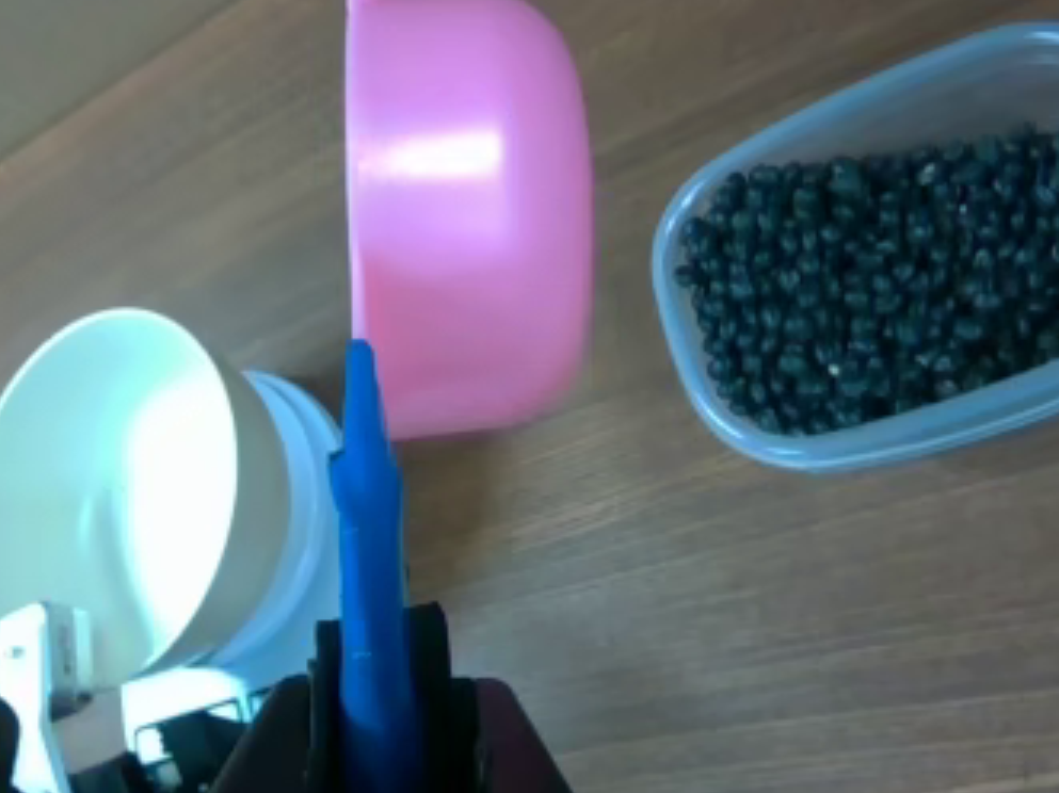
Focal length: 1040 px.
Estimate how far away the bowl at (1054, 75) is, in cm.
33.3
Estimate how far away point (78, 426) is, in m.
0.51
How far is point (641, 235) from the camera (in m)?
0.45
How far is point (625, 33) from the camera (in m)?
0.49
